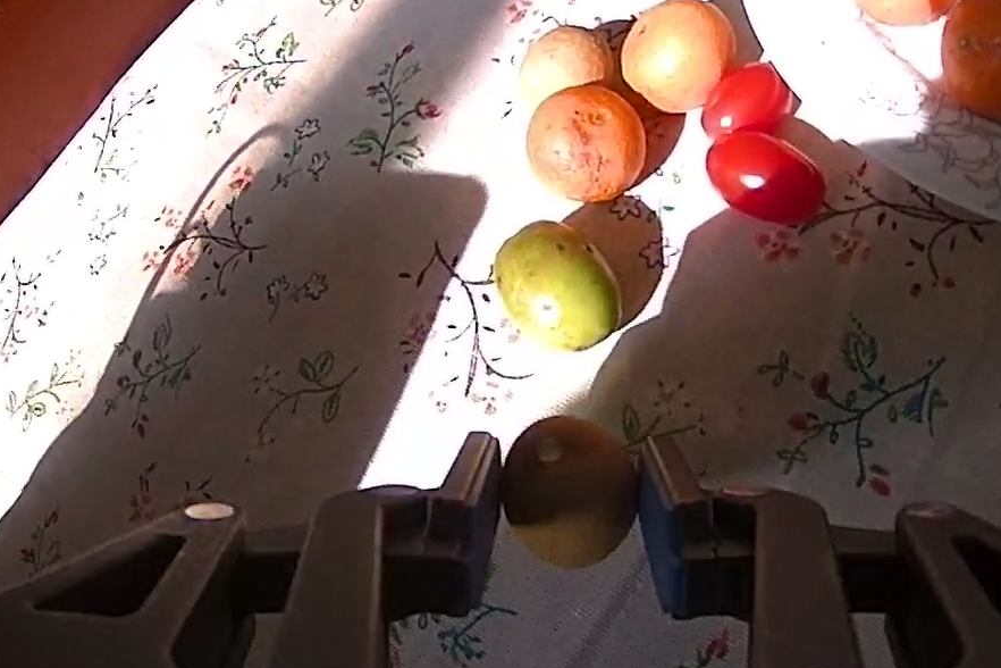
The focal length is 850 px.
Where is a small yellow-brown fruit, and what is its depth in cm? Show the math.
Pixel: (565, 477)
Edges: (568, 417), (568, 567)
Apparent span = 567 - 417 = 150 px
Physical span ≈ 2.5 cm
Depth = focal length × physical span / apparent span = 850 × 2.5 / 150 = 14.2 cm
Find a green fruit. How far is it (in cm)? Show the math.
Pixel: (553, 277)
Edges: (516, 234), (597, 342)
Apparent span = √((597 - 516)² + (342 - 234)²) = 135 px
Physical span ≈ 3.3 cm
Depth = focal length × physical span / apparent span = 850 × 3.3 / 135 = 20.8 cm
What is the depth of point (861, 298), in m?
0.19
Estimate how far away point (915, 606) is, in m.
0.08
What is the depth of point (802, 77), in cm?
21.0
